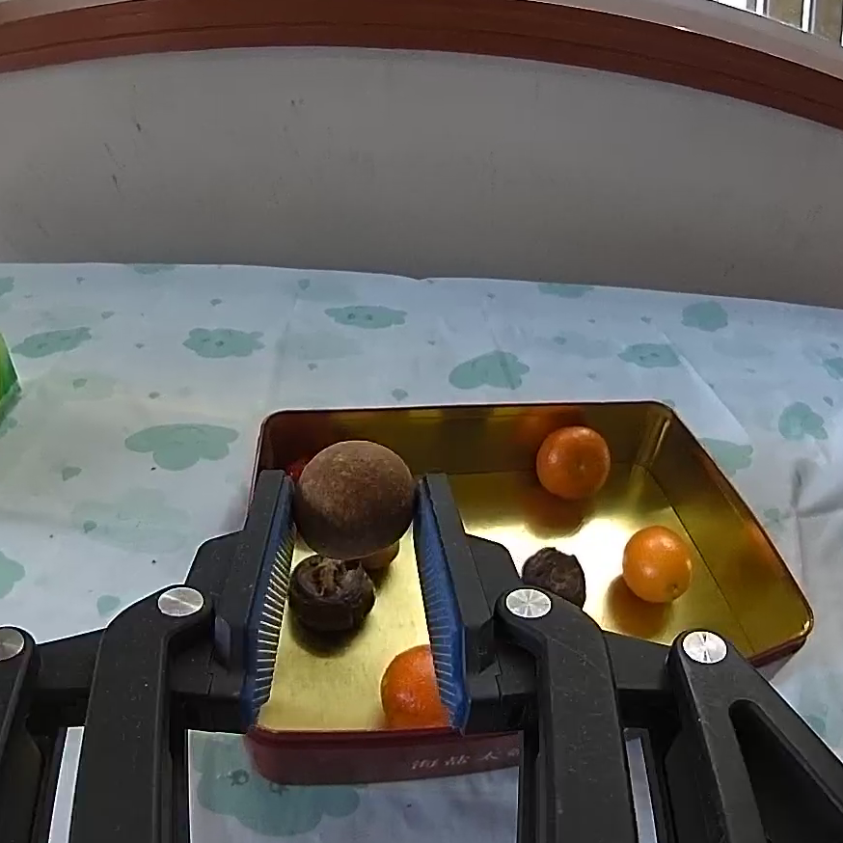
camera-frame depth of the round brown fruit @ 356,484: 0.113 m
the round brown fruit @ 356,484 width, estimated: 0.023 m
